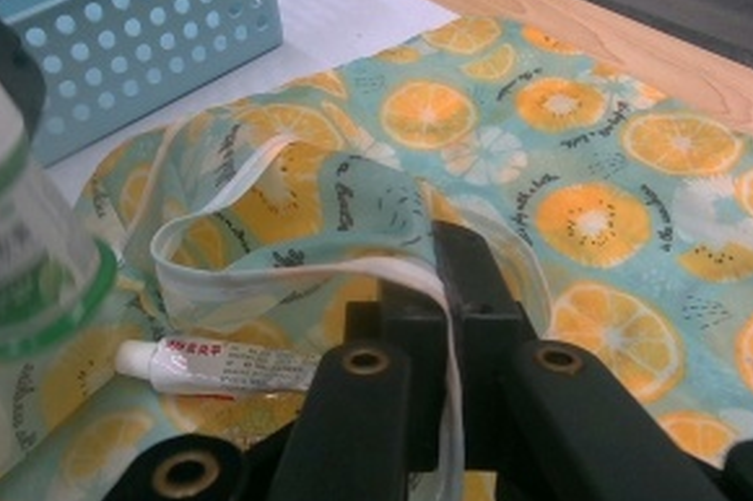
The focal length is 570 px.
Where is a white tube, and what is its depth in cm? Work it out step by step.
Location: (198, 364)
Edges: (214, 393), (217, 341)
Span in pixels = sqrt((217 - 214)^2 + (393 - 341)^2) = 52 px
Physical span: about 1.9 cm
Distance from the camera = focal length * physical span / span in pixels = 570 * 1.9 / 52 = 20.8 cm
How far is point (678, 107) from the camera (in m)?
0.283
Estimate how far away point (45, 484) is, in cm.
20.3
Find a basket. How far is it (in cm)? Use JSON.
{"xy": [136, 9], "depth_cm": 29.0}
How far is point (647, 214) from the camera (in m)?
0.249
